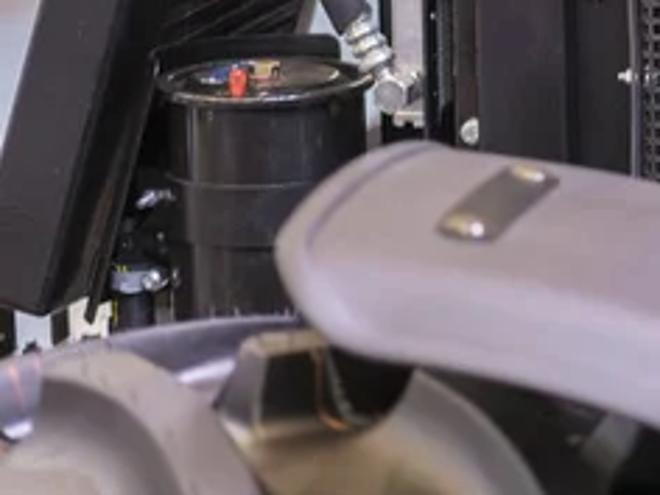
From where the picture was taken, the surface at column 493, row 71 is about three hundred forty-three centimetres away.
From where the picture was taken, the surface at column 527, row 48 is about three hundred forty-two centimetres away.
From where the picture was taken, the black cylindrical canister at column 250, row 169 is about three hundred forty-seven centimetres away.
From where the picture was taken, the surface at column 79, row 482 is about two hundred fifty-eight centimetres away.
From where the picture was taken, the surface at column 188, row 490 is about two hundred fifty-one centimetres away.
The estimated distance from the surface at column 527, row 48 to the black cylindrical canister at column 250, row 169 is twenty-nine centimetres.
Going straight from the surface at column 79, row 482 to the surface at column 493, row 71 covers ninety-three centimetres.
